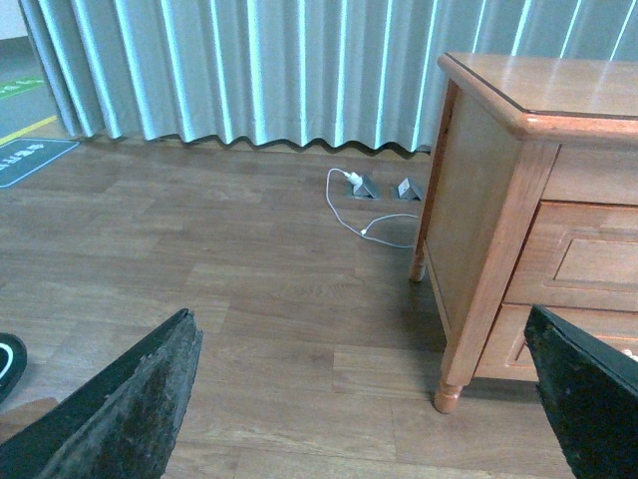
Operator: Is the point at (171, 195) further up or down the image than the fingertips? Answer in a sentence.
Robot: The point at (171, 195) is further up in the image.
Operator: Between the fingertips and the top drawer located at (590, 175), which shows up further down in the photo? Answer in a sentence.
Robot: The fingertips are further down in the photo.
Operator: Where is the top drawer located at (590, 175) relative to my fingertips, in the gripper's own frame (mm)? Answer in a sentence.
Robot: The gripper should go 275 millimetres right, 76 millimetres down and 315 millimetres forward.
